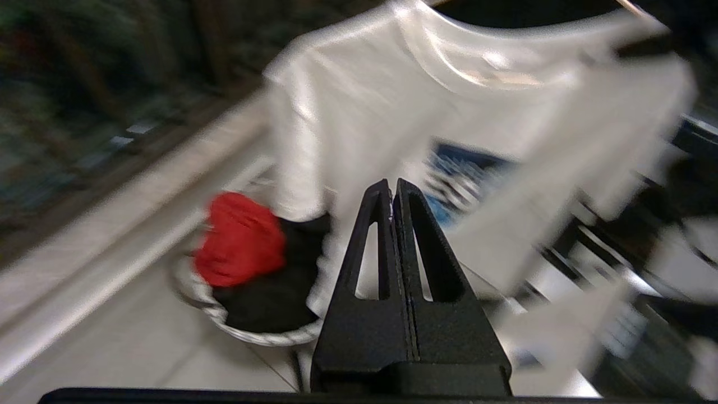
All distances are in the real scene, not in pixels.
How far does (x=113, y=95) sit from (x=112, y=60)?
2.91 inches

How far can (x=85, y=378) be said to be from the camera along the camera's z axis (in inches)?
35.61

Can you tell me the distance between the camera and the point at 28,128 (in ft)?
2.250

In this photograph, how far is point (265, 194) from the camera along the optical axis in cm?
86.7

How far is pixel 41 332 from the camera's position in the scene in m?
0.862

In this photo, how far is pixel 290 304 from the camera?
29.60 inches

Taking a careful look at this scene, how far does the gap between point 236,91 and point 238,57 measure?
9.5 centimetres

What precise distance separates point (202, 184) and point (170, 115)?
19.2cm

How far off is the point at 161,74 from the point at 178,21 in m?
0.123

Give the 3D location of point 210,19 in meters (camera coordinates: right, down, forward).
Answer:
(-0.329, -0.416, 0.814)

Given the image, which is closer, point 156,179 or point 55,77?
point 55,77

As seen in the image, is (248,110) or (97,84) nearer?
(97,84)

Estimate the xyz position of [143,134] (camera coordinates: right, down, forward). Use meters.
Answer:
(-0.521, -0.173, 0.886)

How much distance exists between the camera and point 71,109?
0.731 m

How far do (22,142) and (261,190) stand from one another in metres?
0.449

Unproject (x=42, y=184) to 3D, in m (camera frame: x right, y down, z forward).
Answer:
(-0.667, -0.045, 0.770)

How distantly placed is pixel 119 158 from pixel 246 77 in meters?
0.392

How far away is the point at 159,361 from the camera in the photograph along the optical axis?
93.9cm

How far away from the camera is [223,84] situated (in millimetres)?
973

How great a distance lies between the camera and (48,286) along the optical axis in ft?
2.532
